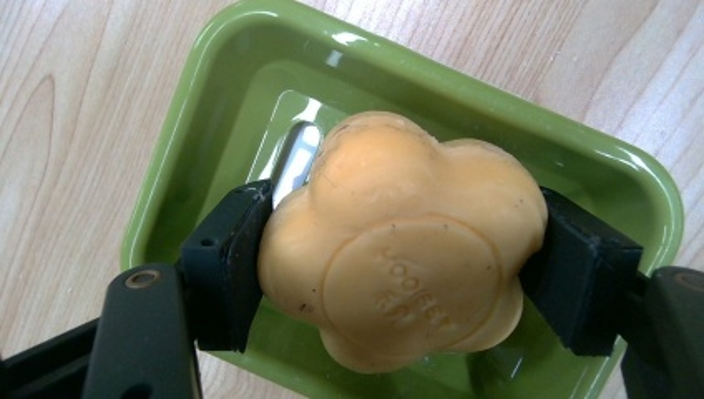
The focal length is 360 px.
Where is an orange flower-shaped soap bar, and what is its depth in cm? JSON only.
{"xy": [399, 243], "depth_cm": 6.0}
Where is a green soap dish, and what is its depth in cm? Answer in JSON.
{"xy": [286, 67], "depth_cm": 10.3}
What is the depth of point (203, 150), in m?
0.097
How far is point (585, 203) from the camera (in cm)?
10.3
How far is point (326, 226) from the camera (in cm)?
6.2
